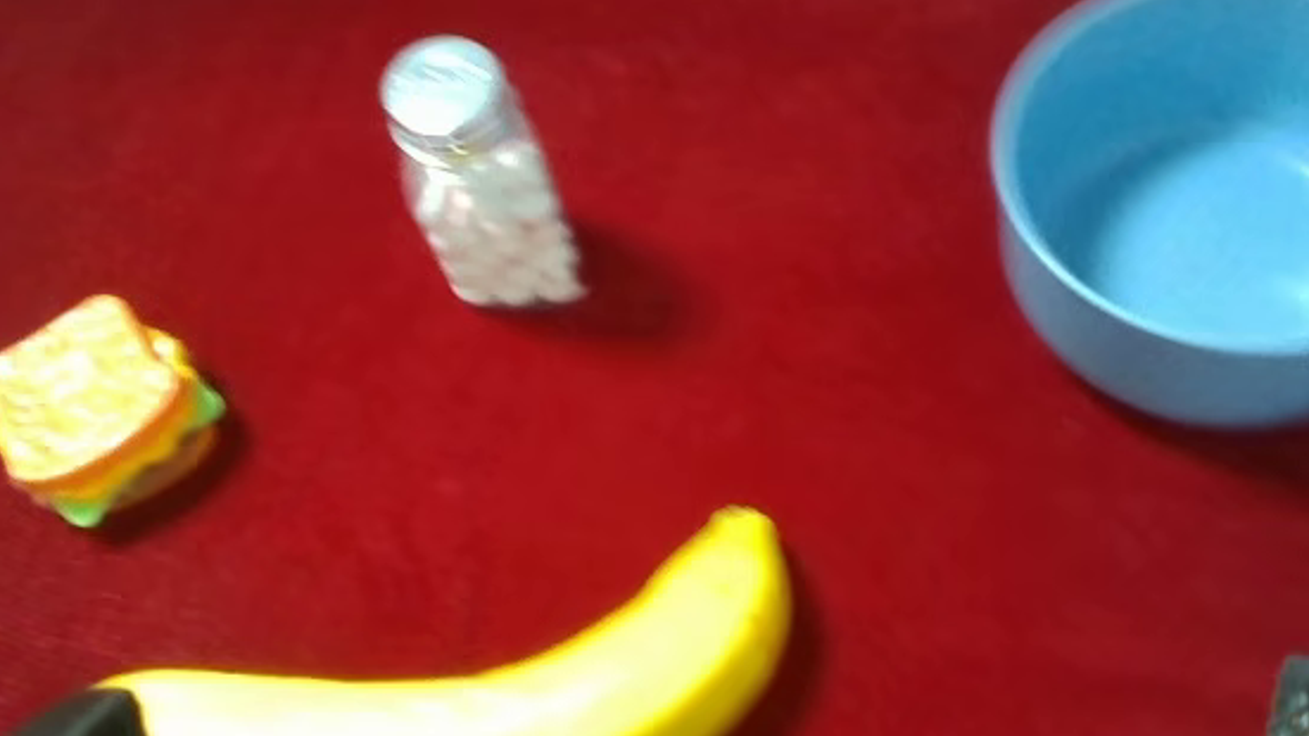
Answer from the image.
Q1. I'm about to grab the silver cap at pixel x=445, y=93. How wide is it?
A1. That'd be about 3.1 cm.

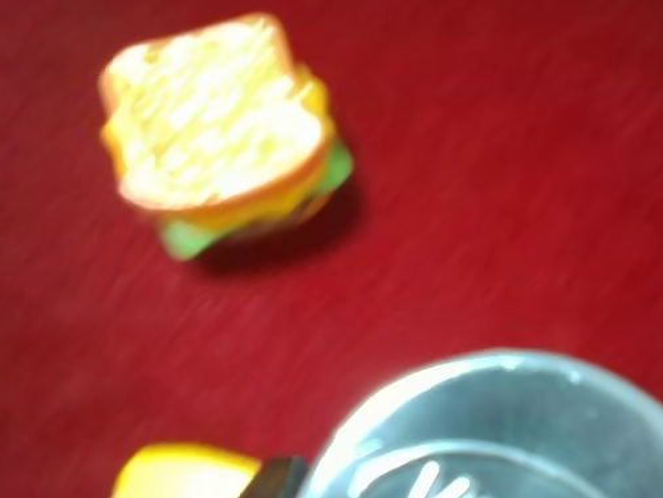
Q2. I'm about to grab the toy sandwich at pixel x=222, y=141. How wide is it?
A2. That'd be about 5.6 cm.

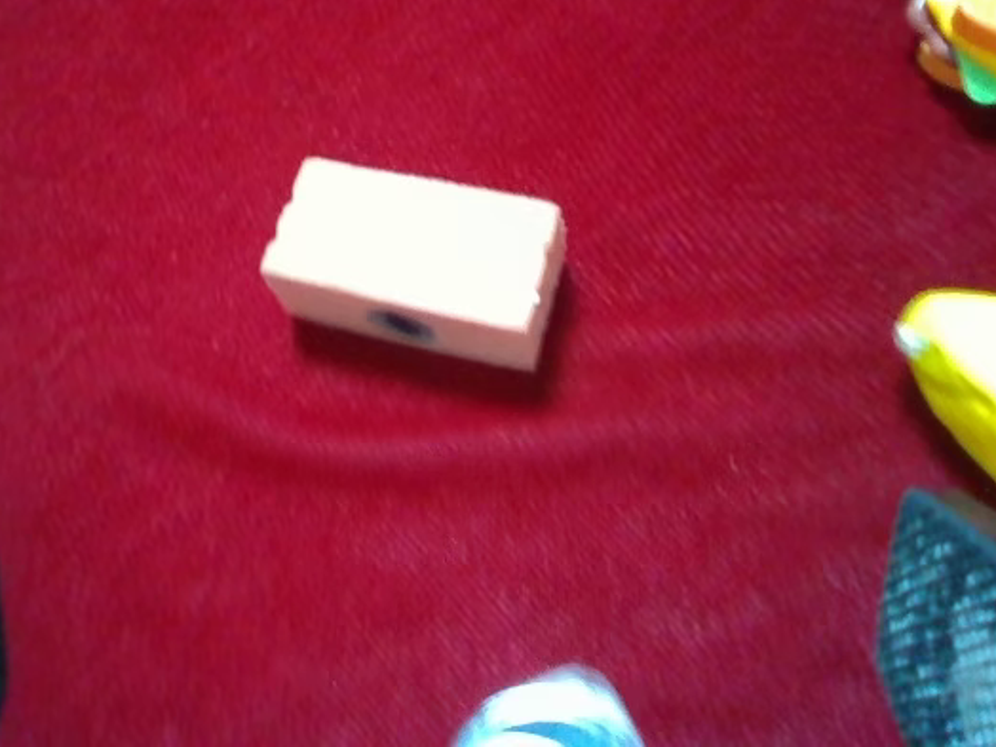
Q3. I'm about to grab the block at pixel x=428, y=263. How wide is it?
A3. That'd be about 4.0 cm.

